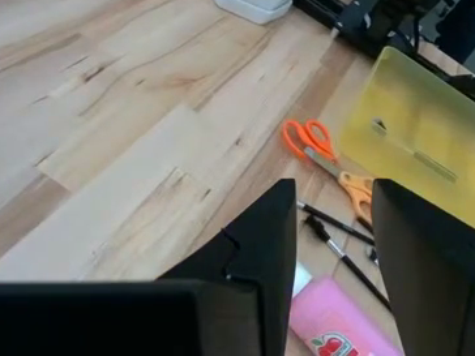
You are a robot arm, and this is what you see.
Question: Does the TCP fall short of the red-handled scissors at x=312, y=132 after 900 mm along its heading? (Y/N)
Answer: N

Question: In this image, how far are the gripper's fingertips from the blade at x=326, y=164 (millimetres)?
Answer: 372

